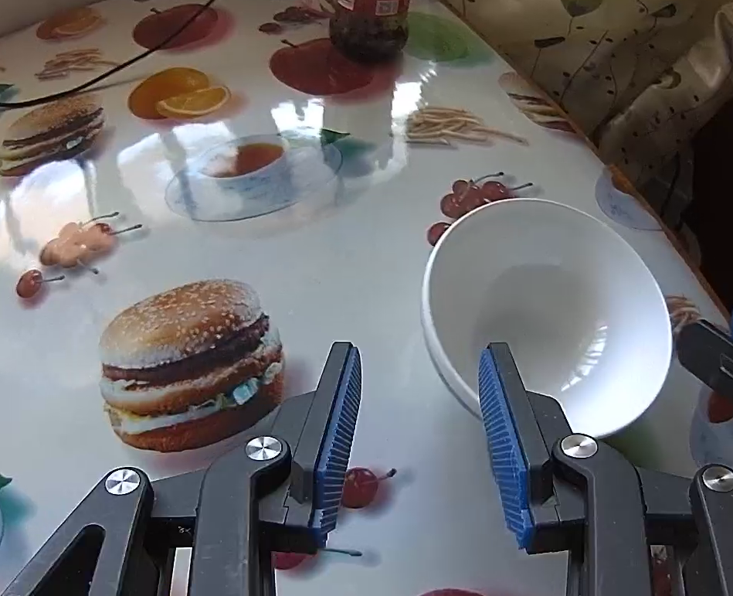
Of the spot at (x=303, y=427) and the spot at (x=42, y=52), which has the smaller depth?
spot at (x=303, y=427)

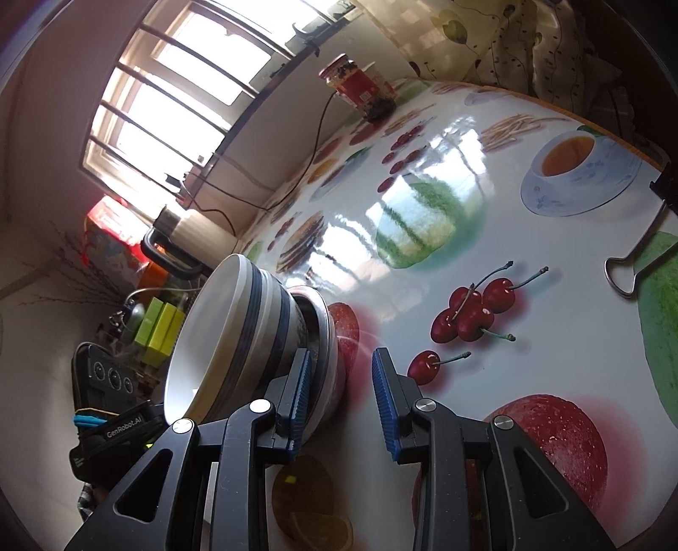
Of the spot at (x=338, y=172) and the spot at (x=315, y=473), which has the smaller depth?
spot at (x=315, y=473)

